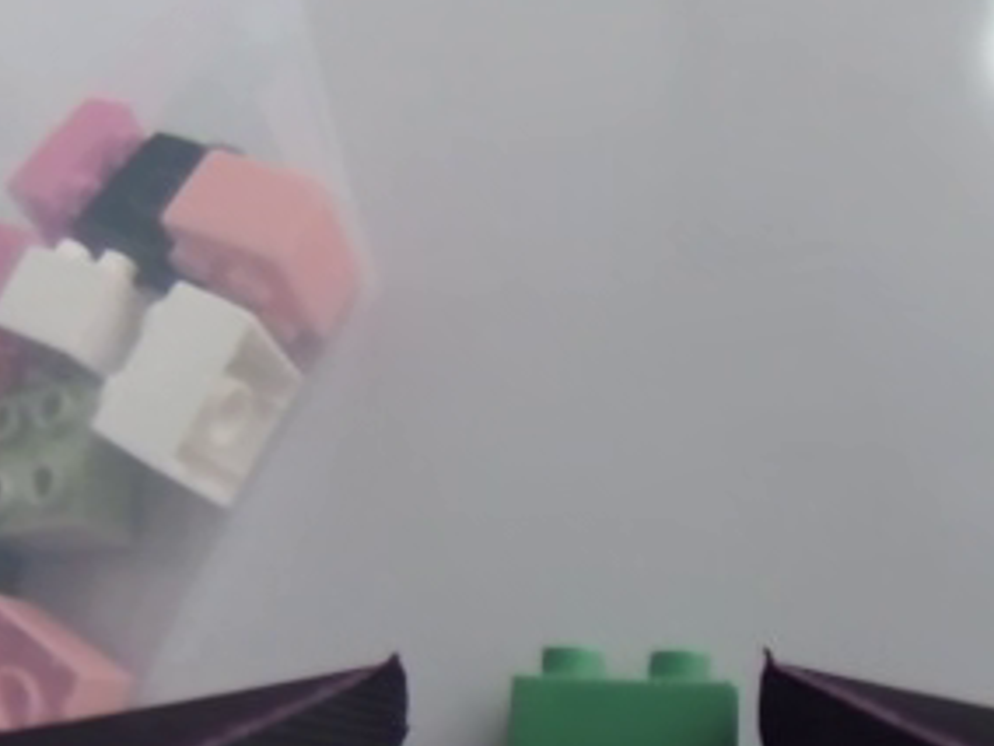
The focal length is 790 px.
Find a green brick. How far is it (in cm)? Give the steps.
Pixel: (617, 744)
Edges: (510, 725), (734, 736)
Apparent size = √((734 − 510)² + (736 − 725)²) = 224 px
Real size ≈ 3.1 cm
Depth = focal length × real size ÷ apparent size = 790 × 3.1 ÷ 224 = 10.9 cm
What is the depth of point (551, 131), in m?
0.176
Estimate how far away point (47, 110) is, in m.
0.200
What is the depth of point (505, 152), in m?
0.174
